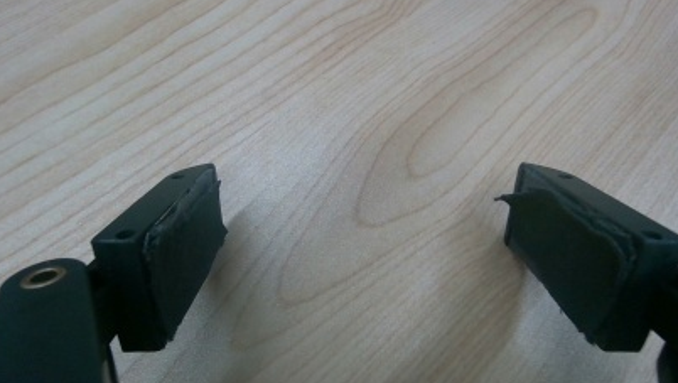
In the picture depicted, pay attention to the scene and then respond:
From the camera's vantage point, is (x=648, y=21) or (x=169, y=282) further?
(x=648, y=21)

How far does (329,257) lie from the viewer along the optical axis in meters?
0.099

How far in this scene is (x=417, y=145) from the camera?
114 millimetres

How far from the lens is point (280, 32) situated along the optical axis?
13.4cm

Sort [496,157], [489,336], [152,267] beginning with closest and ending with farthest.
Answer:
1. [152,267]
2. [489,336]
3. [496,157]

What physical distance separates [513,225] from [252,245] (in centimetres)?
7.0

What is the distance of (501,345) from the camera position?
0.295 feet

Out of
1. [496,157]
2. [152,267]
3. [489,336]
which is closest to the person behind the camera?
[152,267]

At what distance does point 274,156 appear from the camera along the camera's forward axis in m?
0.112

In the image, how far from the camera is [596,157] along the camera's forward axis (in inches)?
4.42

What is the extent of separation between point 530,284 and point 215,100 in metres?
0.110

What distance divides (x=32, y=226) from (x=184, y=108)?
2.16 inches

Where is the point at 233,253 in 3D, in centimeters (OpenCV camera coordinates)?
(-2.9, 1.7, 9.9)

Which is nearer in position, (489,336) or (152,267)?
(152,267)

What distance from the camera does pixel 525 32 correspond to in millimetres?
134

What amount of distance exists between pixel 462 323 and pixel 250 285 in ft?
0.182

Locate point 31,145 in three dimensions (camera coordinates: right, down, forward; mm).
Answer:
(-97, -14, 114)

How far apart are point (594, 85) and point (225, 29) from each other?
13.2 centimetres

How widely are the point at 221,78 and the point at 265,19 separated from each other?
0.031m

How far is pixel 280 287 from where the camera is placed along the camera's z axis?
0.314ft

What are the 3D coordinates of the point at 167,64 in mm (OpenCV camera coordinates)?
(-60, -45, 128)

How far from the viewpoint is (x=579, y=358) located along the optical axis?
8.9cm

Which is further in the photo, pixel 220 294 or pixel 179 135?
pixel 179 135
